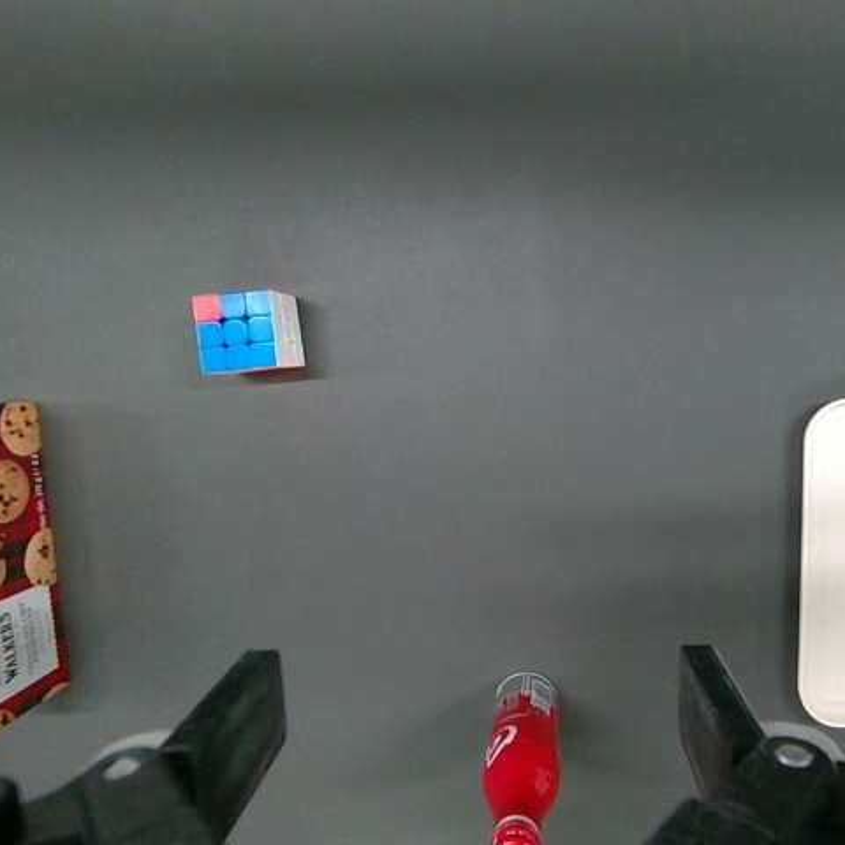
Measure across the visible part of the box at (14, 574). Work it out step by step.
Real size ~ 23.3 cm
Opposite edges: (14, 402), (14, 719)
Size in pixels = 719 - 402 = 317 px
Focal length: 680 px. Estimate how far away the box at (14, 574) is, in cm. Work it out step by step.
Distance from the camera = focal length * real size / size in pixels = 680 * 23.3 / 317 = 50.0 cm
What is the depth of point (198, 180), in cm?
52.6
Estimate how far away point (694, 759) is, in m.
0.133
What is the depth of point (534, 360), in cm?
53.3
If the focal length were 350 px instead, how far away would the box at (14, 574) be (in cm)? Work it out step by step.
Distance from the camera = focal length * real size / size in pixels = 350 * 23.3 / 317 = 25.7 cm
